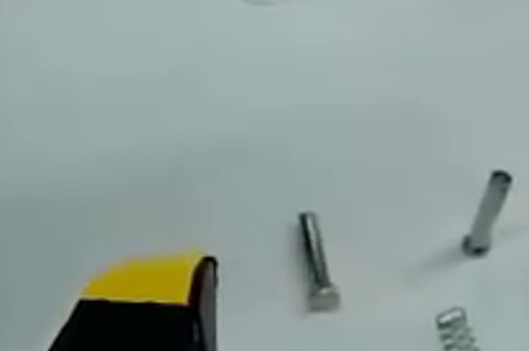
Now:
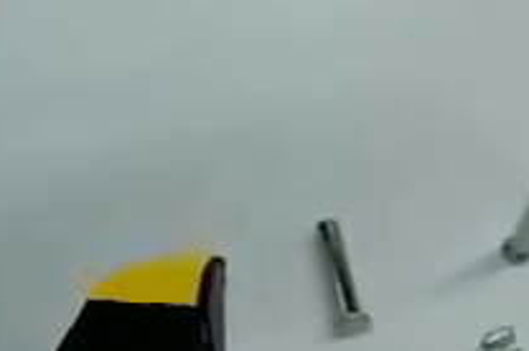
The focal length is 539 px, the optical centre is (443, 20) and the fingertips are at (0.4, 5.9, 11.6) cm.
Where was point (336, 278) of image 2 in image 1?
[311, 263]
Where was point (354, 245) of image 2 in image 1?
[329, 236]
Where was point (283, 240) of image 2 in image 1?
[265, 228]
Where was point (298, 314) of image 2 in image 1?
[276, 290]
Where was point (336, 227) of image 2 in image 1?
[315, 219]
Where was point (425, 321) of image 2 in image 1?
[390, 302]
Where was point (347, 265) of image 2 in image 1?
[321, 253]
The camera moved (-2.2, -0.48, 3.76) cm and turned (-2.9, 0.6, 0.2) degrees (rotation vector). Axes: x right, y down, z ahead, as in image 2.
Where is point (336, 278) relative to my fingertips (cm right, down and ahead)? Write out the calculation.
Match in image 1: (311, 263)
Lens distortion: large, but it mostly cancels out here
With the camera's turn undone = (311, 263) rotated by (2.9, -0.6, -0.2) degrees = (309, 232)
Shift in y = 232 − 278 = -46 px
Pixels from centre = 232 − 20 = 212 px
Depth = (focal length × move down − pixels from centre × move ahead) / shift = (539 × (-0.48) − 212 × 3.76) / (-46) = (-258.72 − 797.12) / (-46) = -1055.84 / (-46) = 23.0 cm
Right of the camera ≈ -5.0 cm
Down from the camera ≈ 12.2 cm
From the fingertips = (right, down, depth) − fingertips = (-5.0, 12.2, 23.0) − (0.4, 5.9, 11.6) = (-5.4, 6.3, 11.4) cm
Would closing now pinch that exact spot? no
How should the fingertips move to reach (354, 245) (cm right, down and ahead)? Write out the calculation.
Match in image 1: (329, 236)
Lens distortion: large, but it mostly cancels out here
With the camera's turn undone = (329, 236) rotated by (2.9, -0.6, -0.2) degrees = (326, 206)
Shift in y = 206 − 245 = -39 px
Pixels from centre = 206 − 20 = 186 px
Depth = (focal length × move down − pixels from centre × move ahead) / shift = (539 × (-0.48) − 186 × 3.76) / (-39) = (-258.72 − 699.36) / (-39) = -958.08 / (-39) = 24.6 cm
Right of the camera ≈ -4.4 cm
Down from the camera ≈ 11.1 cm
From the fingertips = (right, down, depth) − fingertips = (-4.4, 11.1, 24.6) − (0.4, 5.9, 11.6) = (-4.8, 5.2, 13.0) cm
Would closing now pinch that exact spot? no
